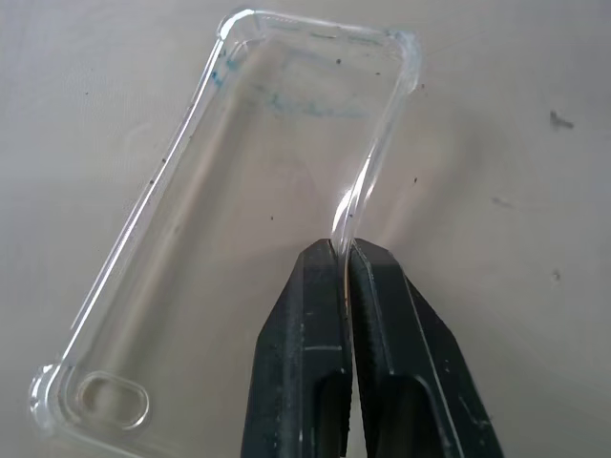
By my estimate, the surface at [269, 224] is 11 centimeters from the camera.
The depth at the surface at [474, 182] is 11 centimeters.
The picture puts the surface at [506, 179] at a depth of 11 centimeters.
Looking at the surface at [188, 295] and the surface at [63, 31], what sits nearer the lens is the surface at [188, 295].
The 3D distance between the surface at [506, 179] and the surface at [63, 31] comes to 15 centimeters.
The distance from the camera to the surface at [53, 48] is 12 centimeters.
The range from the camera to the surface at [348, 175] is 11 centimeters.
The direct distance between the surface at [269, 224] and the surface at [188, 295] works out to 3 centimeters.
